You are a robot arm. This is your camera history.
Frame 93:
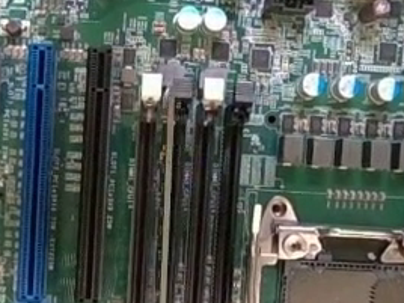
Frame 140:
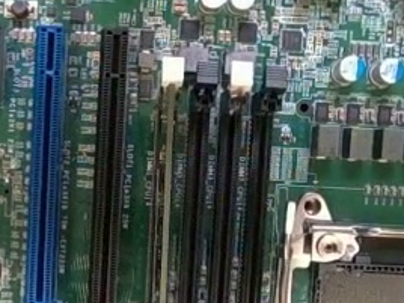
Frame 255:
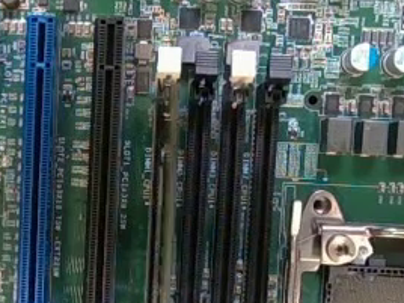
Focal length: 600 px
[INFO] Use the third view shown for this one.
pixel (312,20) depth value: 7.5 inches.
